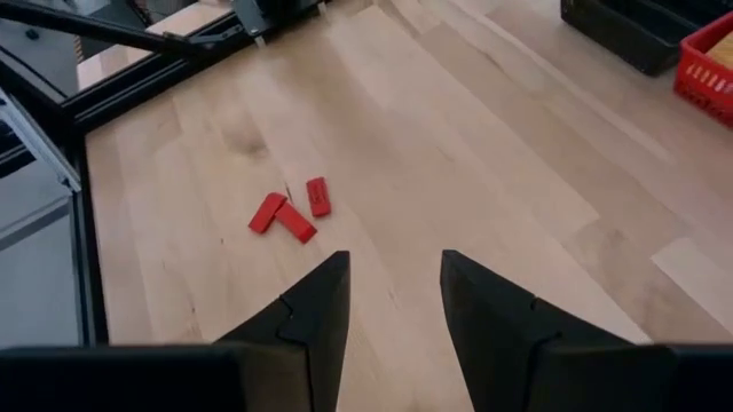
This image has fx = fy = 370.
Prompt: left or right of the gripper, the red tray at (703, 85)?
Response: right

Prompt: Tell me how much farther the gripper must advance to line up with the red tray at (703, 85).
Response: 10 in

